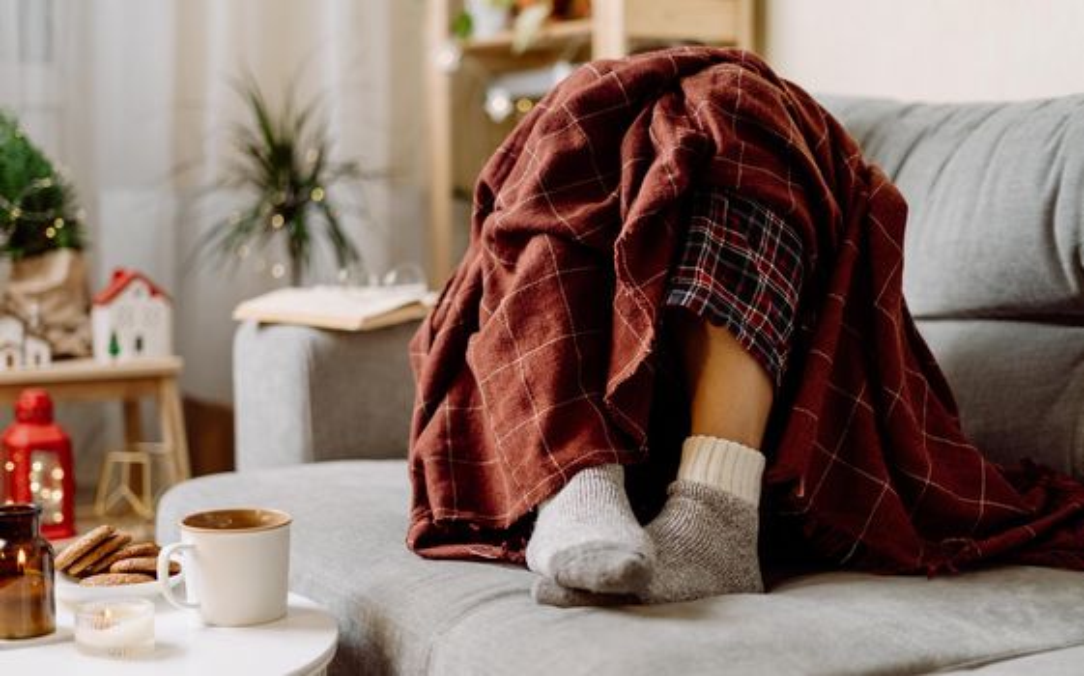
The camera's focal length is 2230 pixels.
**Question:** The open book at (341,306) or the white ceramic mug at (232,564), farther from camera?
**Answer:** open book

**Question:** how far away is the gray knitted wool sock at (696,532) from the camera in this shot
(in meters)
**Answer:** 2.08

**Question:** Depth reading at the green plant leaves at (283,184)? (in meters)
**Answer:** 3.78

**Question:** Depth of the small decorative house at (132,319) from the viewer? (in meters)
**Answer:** 3.46

